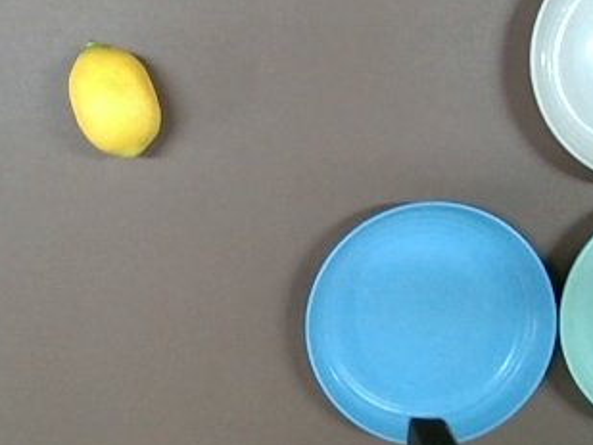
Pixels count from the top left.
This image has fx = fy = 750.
Is the lemon's width bigger than 3.7 centimetres? Answer yes or no. Answer: yes
